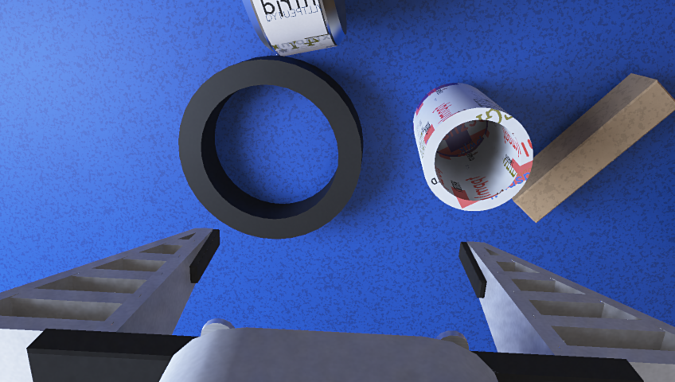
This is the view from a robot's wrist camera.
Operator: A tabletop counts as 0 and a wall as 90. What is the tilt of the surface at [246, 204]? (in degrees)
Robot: 90°.
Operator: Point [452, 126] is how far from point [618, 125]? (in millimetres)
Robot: 100mm.
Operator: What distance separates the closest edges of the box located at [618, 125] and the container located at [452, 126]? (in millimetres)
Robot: 25mm.
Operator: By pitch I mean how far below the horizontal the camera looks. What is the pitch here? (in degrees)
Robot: 69°.
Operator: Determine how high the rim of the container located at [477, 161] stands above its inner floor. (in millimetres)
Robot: 71mm.
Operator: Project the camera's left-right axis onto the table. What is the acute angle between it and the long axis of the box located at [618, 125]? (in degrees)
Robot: 47°.
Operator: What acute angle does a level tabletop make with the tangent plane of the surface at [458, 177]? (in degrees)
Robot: 90°.
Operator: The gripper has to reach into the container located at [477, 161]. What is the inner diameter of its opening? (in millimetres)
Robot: 36mm.
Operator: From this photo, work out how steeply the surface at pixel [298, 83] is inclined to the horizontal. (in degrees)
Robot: 0°.
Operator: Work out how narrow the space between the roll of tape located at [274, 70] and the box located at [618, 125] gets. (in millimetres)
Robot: 83mm.
